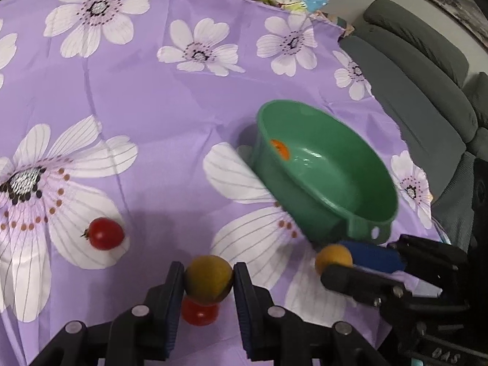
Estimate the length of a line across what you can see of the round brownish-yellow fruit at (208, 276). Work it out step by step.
Actual span ≈ 2.6 cm
Endpoints: (208, 255), (208, 305)
Apparent span = 305 - 255 = 50 px
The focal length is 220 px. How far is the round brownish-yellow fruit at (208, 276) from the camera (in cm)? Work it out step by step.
Distance = focal length × actual span / apparent span = 220 × 2.6 / 50 = 11.4 cm
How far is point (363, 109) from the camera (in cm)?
54.5
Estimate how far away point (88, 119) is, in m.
0.253
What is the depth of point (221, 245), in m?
0.204
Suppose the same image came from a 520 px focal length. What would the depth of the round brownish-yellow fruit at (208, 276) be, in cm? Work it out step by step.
Distance = focal length × actual span / apparent span = 520 × 2.6 / 50 = 27.0 cm
